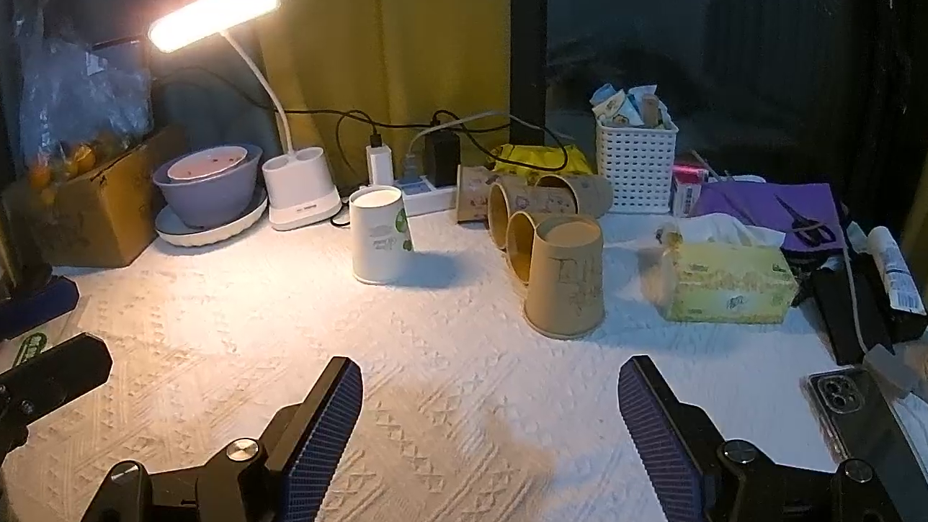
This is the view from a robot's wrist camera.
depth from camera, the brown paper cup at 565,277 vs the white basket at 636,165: closer
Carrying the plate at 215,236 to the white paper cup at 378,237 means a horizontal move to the right in the frame.
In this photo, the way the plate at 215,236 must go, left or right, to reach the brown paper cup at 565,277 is right.
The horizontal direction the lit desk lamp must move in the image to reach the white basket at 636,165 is right.
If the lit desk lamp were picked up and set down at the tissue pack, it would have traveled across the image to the right.
